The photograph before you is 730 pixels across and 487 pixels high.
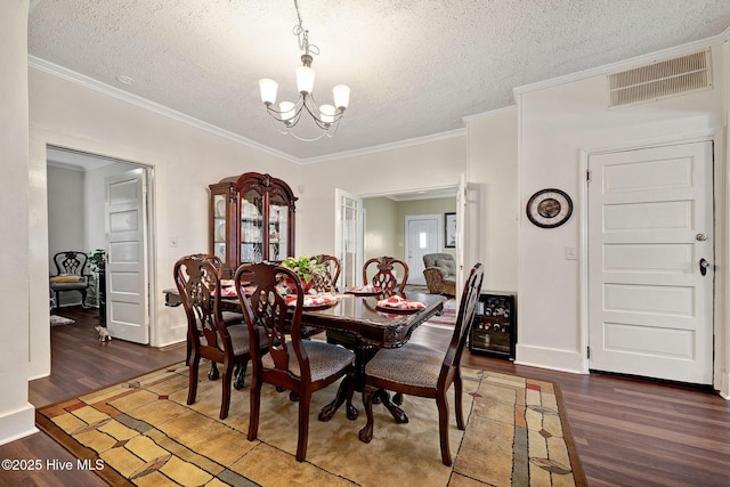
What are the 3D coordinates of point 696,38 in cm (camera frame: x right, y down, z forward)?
(244, -151, 227)

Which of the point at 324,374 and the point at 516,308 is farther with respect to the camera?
the point at 516,308

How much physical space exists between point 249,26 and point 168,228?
2.36 meters

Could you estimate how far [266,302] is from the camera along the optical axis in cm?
163

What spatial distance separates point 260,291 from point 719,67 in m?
3.60

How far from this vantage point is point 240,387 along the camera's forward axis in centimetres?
236

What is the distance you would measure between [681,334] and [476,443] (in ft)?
6.71

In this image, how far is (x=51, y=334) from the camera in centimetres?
376

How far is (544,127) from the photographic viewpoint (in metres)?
2.87

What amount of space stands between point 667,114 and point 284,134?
384cm

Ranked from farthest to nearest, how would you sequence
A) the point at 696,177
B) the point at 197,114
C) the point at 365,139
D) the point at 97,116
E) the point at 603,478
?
the point at 365,139 → the point at 197,114 → the point at 97,116 → the point at 696,177 → the point at 603,478

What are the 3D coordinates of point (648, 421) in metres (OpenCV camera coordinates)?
(1.78, 1.12, 1.93)

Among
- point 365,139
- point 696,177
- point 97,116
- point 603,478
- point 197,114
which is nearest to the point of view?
point 603,478

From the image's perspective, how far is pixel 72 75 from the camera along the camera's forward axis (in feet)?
8.87

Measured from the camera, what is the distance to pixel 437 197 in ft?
27.7

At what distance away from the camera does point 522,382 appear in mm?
2506

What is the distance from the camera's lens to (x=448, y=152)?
4.12 m

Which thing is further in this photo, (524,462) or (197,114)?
(197,114)

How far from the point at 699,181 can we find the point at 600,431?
206 cm

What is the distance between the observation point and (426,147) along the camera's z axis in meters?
4.30

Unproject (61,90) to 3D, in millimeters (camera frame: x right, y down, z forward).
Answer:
(-2634, -1324, 2670)

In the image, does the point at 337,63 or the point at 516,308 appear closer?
the point at 337,63

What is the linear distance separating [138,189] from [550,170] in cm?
428
